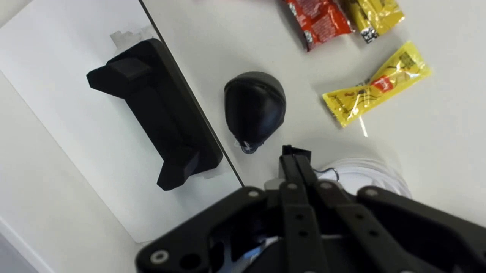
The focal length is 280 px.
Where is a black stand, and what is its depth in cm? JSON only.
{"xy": [163, 113], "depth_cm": 26.6}
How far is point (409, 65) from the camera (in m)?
0.21
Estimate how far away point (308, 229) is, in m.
0.09
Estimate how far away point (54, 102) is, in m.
0.31
